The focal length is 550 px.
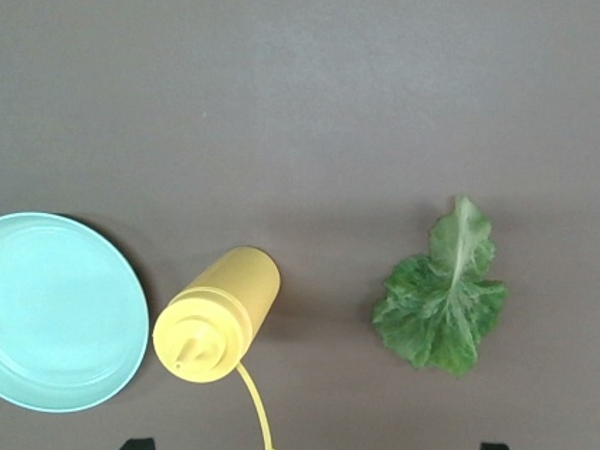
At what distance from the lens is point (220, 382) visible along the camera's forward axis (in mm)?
561

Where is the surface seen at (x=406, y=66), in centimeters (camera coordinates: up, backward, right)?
(14.1, -48.7, 9.5)

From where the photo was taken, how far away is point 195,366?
0.37 metres

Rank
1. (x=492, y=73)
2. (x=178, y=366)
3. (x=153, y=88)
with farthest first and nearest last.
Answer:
1. (x=153, y=88)
2. (x=492, y=73)
3. (x=178, y=366)

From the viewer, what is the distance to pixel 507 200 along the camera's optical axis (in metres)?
0.49

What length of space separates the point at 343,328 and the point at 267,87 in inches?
9.38

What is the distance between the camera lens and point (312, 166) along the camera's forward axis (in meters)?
0.51

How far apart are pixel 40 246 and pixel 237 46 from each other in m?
0.27

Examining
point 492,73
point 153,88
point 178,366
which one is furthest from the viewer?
point 153,88

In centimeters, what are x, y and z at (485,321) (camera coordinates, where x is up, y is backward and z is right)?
(-9.3, -51.3, 18.0)

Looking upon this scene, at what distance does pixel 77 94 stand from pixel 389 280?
0.33 m

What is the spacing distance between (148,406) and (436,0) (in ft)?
1.58

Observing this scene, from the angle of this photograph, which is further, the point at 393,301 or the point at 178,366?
the point at 393,301

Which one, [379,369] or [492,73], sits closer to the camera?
[492,73]

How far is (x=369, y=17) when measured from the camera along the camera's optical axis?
1.589 feet

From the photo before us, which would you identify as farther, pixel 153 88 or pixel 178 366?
pixel 153 88

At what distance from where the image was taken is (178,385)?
567mm

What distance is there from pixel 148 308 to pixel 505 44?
1.367ft

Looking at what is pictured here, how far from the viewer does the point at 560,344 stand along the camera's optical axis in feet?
1.68

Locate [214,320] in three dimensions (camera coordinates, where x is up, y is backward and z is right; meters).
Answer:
(-0.064, -0.371, -0.056)

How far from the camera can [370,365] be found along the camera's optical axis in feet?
1.77

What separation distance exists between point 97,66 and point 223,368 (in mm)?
310

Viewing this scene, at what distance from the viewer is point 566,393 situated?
0.52m
